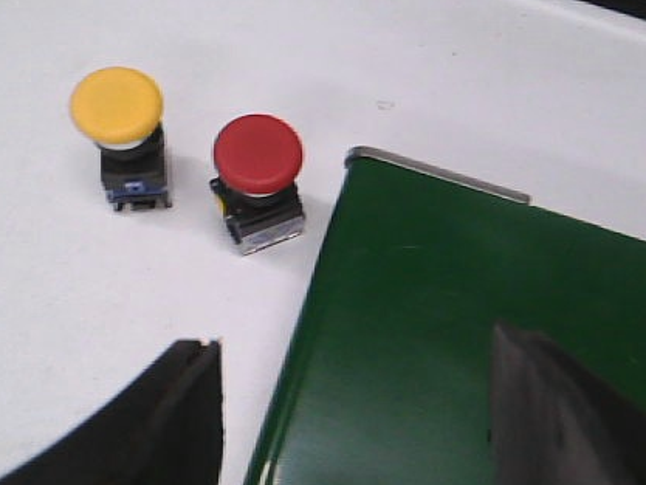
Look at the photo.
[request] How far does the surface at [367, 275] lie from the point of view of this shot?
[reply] Roughly 0.309 m.
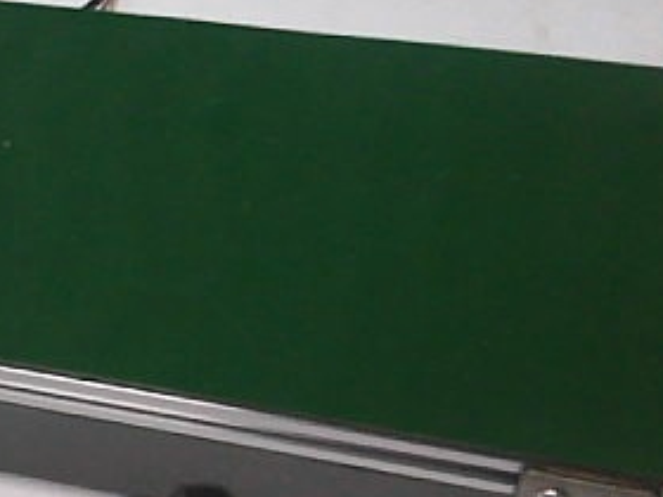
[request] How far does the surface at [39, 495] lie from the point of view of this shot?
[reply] Roughly 0.369 m.
